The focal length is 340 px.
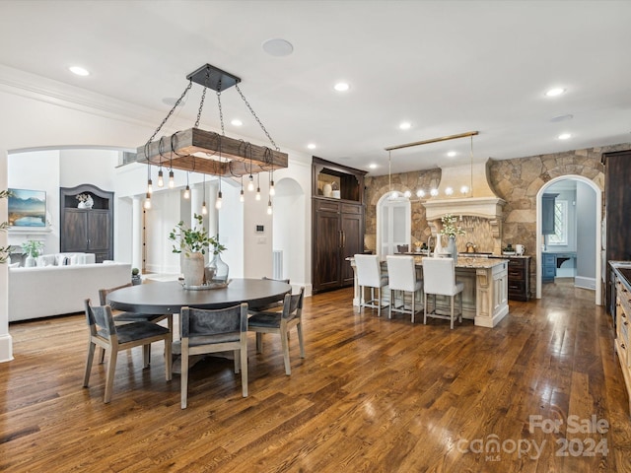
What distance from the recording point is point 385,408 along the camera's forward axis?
2488 millimetres

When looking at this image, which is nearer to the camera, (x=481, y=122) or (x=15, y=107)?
(x=15, y=107)

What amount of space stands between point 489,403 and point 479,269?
2.42m

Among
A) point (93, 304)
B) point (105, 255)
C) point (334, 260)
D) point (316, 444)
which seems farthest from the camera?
point (105, 255)

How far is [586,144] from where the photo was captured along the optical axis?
19.4 feet

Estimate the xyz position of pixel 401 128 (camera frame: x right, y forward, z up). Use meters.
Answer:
(1.29, 5.09, 1.61)

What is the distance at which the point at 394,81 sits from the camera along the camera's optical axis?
3.49 metres

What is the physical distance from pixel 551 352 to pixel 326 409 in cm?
271

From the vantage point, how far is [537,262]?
6.73 meters

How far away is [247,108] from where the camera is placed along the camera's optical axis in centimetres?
428

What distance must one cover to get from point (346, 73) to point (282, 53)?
696 millimetres

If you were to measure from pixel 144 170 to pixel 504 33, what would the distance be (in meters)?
8.69

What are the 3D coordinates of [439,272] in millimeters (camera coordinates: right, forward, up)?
(1676, 4629, -487)

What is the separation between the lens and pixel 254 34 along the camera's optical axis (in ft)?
8.77

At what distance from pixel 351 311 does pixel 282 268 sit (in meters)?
2.36

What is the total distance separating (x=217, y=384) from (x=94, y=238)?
8.67 meters

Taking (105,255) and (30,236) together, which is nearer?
(30,236)

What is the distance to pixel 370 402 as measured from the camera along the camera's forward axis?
2.57m

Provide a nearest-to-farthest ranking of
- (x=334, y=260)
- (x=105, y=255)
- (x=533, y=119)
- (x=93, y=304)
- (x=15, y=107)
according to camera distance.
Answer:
(x=15, y=107), (x=533, y=119), (x=93, y=304), (x=334, y=260), (x=105, y=255)

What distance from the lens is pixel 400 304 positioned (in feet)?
19.0

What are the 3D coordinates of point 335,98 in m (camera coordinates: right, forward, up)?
(0.23, 3.94, 1.60)

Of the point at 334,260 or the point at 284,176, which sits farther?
the point at 334,260

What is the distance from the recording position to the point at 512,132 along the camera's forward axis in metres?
5.21
